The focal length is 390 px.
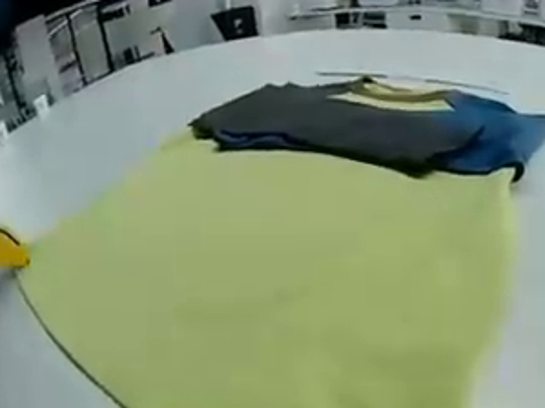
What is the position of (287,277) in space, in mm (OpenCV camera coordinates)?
(7, 37, 192)

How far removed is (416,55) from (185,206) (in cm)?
56.8

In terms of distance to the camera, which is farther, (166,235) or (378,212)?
(166,235)

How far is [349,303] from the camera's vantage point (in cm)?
16.7

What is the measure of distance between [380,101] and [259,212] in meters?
0.234

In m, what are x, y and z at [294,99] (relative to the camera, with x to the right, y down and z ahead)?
(0.021, -0.126, 0.450)

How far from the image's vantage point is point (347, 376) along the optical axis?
134 millimetres

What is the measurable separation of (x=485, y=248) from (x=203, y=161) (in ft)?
0.849

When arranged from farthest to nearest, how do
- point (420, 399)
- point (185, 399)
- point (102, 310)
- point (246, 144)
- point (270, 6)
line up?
point (270, 6)
point (246, 144)
point (102, 310)
point (185, 399)
point (420, 399)

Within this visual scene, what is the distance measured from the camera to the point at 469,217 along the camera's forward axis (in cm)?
20.2

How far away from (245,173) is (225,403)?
20.1cm

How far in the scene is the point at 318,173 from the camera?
28.3cm

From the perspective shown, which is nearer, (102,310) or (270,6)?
(102,310)

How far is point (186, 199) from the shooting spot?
297 millimetres

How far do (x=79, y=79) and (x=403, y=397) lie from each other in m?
6.767

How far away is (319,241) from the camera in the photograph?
8.35 inches

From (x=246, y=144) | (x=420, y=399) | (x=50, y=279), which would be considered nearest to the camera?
(x=420, y=399)

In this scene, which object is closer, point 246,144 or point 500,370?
point 500,370

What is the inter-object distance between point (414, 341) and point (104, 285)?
7.55 inches

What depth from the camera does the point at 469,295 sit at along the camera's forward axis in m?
0.152

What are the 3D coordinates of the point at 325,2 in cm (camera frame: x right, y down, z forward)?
(27.5, -146.2, 247.8)

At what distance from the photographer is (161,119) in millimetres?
563

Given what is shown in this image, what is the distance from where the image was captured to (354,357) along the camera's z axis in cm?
14.1
